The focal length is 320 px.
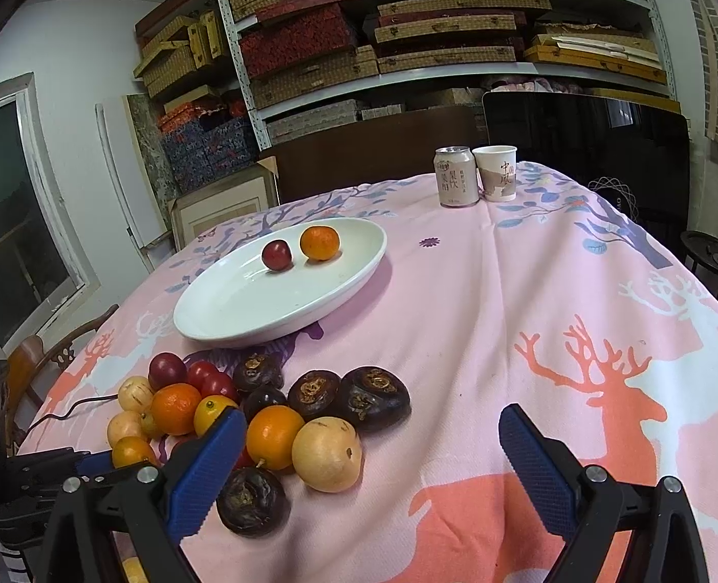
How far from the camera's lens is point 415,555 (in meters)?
0.10

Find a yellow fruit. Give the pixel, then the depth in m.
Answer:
(326, 453), 0.139 m

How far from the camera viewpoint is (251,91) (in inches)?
43.39

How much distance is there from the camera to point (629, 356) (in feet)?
0.52

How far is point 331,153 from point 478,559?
129.1 centimetres

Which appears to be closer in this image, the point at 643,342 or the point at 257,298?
the point at 643,342

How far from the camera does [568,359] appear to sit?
0.578ft

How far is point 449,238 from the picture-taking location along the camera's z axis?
376 millimetres

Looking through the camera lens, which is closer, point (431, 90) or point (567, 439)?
point (567, 439)

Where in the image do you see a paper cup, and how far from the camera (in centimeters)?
(496, 172), 42.4 centimeters

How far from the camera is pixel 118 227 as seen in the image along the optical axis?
1155mm

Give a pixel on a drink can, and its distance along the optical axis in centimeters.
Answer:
(456, 176), 43.6 centimeters

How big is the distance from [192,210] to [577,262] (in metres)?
1.56

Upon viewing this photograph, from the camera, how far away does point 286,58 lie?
0.94m

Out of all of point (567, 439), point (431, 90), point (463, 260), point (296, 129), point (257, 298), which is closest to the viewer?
point (567, 439)

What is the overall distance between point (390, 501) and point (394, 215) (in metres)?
0.43

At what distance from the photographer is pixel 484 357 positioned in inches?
7.55

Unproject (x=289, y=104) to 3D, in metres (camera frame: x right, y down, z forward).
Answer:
(-0.294, -0.785, 1.125)

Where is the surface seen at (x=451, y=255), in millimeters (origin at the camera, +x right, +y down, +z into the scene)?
(101, -40, 336)

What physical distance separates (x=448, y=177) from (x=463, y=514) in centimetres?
43.7
